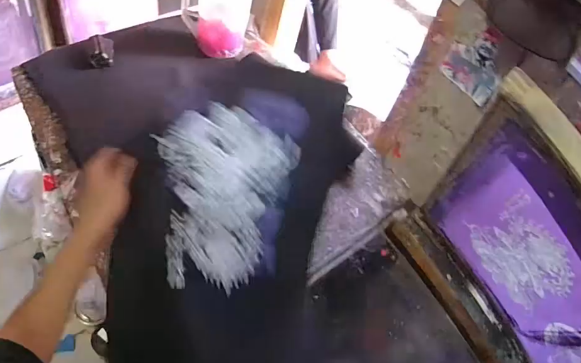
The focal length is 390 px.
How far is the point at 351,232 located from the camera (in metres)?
0.721

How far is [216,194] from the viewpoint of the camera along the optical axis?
559 millimetres

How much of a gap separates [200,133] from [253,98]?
9.2cm

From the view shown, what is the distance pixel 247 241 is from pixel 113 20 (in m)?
1.323

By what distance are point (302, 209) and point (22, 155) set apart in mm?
1170

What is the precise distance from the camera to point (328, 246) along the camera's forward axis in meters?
0.691

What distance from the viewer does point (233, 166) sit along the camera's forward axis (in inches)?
22.15

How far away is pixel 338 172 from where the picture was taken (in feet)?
2.522

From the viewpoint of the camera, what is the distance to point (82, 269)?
0.408 metres

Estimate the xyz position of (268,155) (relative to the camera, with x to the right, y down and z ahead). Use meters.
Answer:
(-0.033, -0.038, 0.575)

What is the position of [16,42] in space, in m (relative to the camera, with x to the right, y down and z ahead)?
(-1.100, -0.604, 1.234)

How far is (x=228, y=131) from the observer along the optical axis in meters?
0.547

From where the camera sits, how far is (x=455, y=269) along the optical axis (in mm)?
730

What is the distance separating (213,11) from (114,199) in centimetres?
56.4

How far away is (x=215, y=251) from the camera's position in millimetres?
527

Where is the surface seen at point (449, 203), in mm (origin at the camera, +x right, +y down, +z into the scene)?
(263, 34, 593)
